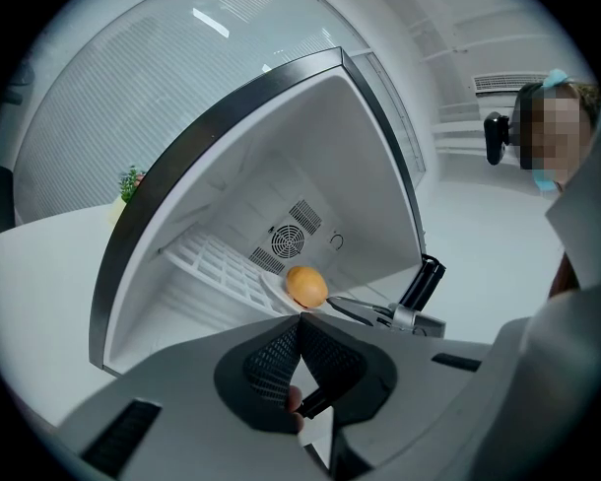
Prompt: i need the depth for pixel (420,245)
[centimeters] Roughly is fine. Digits only.
Response: 23

Prompt: quick q: pixel (361,129) farther from cam than the food seen at (305,286)? Yes or no?
Response: no

Prompt: Tell me how far into the scene pixel (386,134) sits, measured from the camera. [centimeters] Roughly is fine. Digits only.
Response: 13

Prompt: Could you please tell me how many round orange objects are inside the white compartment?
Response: Just one

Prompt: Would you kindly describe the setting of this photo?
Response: It is a bright indoor room with an open, white-lined compartment in front of the gripper.

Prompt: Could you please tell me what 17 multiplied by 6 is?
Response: 17 multiplied by 6 is 102.

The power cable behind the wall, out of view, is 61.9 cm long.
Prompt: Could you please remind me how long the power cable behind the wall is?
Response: 61.9 cm

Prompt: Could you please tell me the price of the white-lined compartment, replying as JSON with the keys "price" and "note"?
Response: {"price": null, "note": "The price can't be told from the photo."}

Prompt: Does the camera see pixel (233,284) from a shorter distance than pixel (362,204)? Yes or no?
Response: yes

